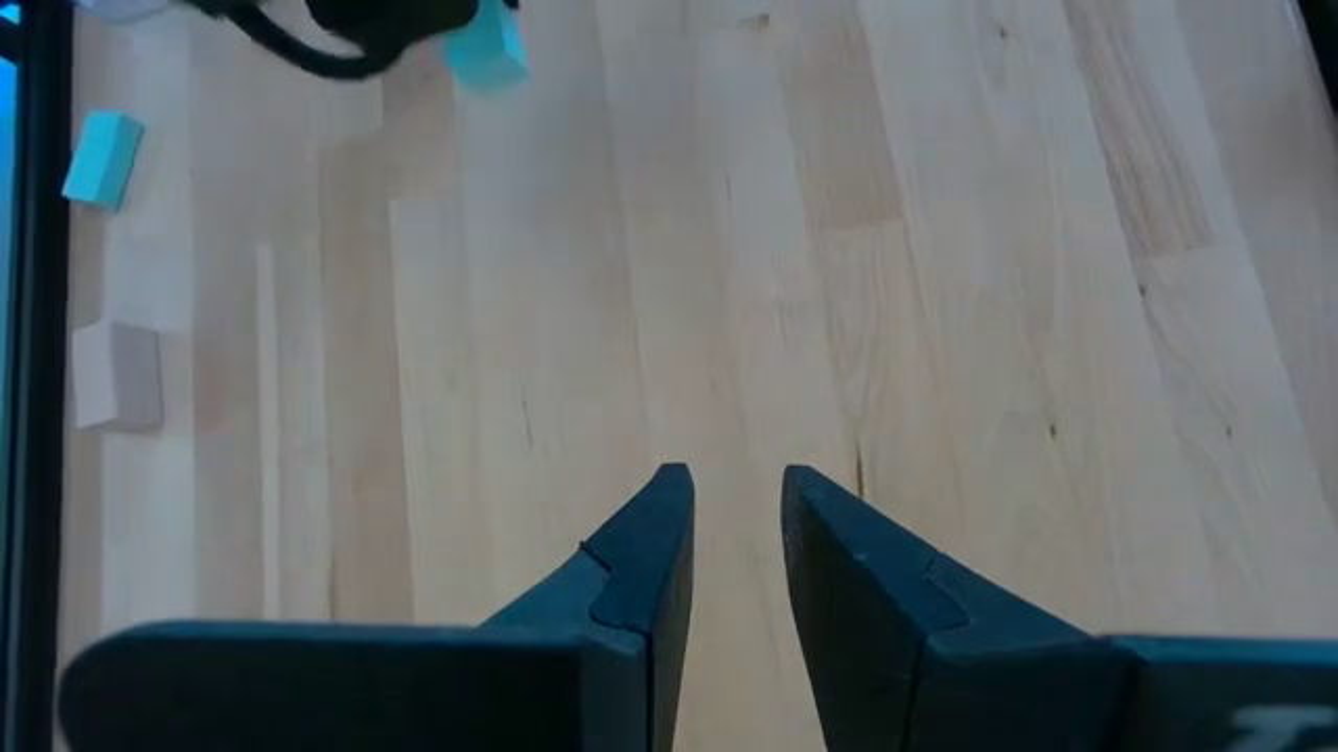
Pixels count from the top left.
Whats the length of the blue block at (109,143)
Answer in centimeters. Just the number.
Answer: 6
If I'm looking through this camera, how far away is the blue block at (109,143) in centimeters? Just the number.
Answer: 43
